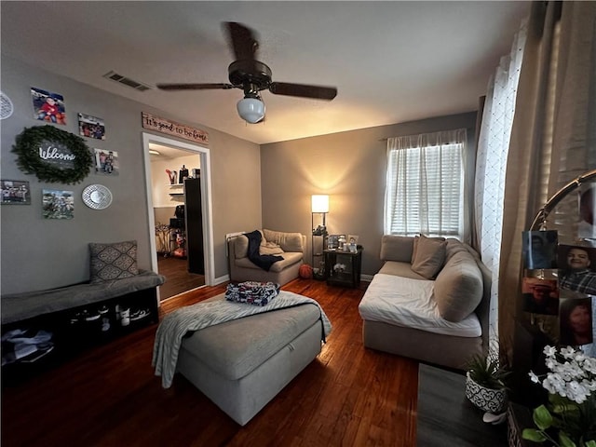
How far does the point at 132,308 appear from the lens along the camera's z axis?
8.23ft

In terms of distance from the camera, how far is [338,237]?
392 cm

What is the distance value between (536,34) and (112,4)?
2.42 m

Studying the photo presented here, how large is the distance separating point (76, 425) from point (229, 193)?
316 centimetres

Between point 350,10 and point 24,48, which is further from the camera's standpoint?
point 24,48

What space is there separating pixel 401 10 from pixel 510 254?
5.24 feet

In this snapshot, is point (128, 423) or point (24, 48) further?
point (24, 48)

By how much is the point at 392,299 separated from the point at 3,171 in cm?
344

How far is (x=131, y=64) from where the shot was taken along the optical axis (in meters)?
2.01

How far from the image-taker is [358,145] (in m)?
3.83

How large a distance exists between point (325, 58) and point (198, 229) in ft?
11.4

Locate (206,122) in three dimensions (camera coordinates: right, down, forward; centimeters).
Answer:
(-134, -148, 339)

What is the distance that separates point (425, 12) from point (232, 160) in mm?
3249

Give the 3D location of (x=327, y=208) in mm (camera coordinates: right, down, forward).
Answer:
(487, -255, 3855)

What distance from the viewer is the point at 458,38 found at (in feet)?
5.58

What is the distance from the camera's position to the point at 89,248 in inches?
93.1

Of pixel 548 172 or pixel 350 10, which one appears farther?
pixel 350 10

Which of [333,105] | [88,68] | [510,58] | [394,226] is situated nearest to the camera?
[510,58]

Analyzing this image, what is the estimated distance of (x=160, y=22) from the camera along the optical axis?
1547 millimetres

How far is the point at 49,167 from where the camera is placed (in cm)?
207

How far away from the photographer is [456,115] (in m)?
3.17

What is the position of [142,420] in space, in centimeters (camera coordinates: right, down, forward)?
(-95, 120, 141)

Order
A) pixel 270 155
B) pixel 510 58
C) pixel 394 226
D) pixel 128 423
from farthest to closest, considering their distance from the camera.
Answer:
pixel 270 155
pixel 394 226
pixel 510 58
pixel 128 423
